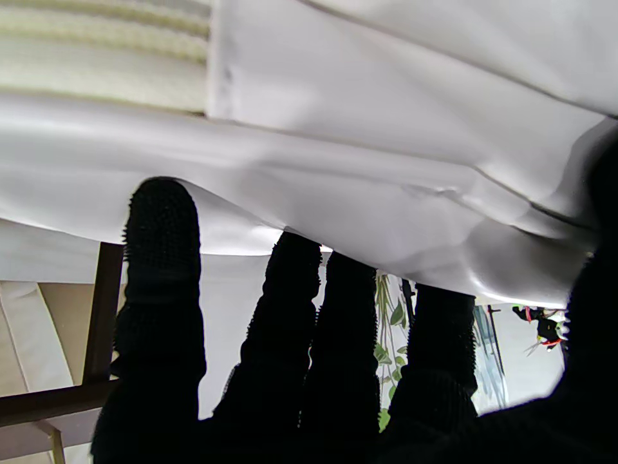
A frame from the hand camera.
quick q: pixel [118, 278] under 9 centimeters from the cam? no
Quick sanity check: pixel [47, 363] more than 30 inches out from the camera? no
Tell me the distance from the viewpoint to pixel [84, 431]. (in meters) around 0.199 meters
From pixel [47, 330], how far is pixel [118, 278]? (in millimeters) around 197 millimeters
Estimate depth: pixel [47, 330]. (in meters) around 0.343 meters
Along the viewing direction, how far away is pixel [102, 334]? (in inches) around 8.4 inches
